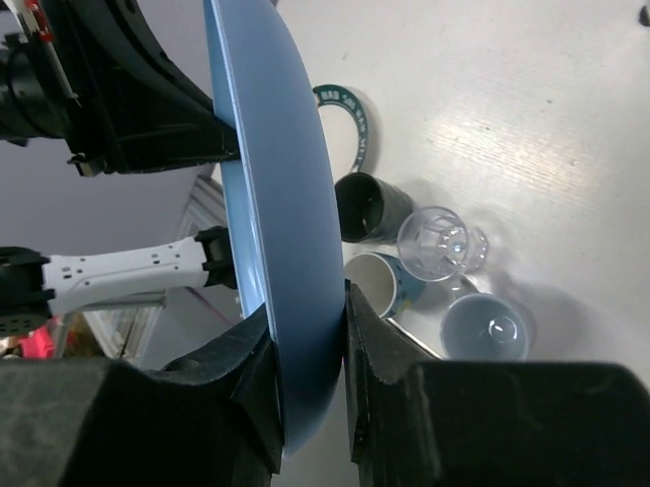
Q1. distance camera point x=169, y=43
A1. approx. 697mm

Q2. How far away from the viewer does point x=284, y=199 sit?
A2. approx. 99mm

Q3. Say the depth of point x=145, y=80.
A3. approx. 229mm

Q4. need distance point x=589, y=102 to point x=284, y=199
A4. approx. 463mm

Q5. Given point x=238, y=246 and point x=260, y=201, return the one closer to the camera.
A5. point x=260, y=201

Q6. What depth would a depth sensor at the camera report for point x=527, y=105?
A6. approx. 470mm

